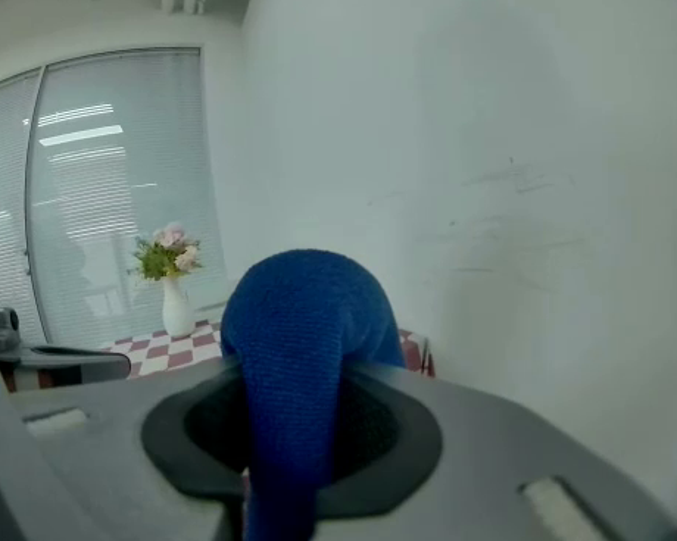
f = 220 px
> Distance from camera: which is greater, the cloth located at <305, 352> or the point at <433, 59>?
The point at <433, 59>.
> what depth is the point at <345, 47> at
40.9 centimeters.
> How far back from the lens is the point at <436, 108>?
32.4 centimeters.
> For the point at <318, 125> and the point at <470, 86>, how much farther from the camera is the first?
31.9 centimeters.
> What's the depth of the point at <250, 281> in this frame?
8.9 centimeters.
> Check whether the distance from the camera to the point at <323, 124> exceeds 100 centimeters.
No.
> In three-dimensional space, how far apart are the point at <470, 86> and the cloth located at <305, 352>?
43.0 centimeters.
